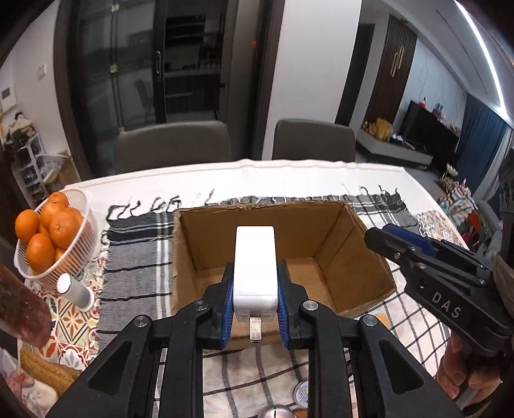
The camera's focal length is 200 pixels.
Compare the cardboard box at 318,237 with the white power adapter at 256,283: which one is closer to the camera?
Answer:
white power adapter
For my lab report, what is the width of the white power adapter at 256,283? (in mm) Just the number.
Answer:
22
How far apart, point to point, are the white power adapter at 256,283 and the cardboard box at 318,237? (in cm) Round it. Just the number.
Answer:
24
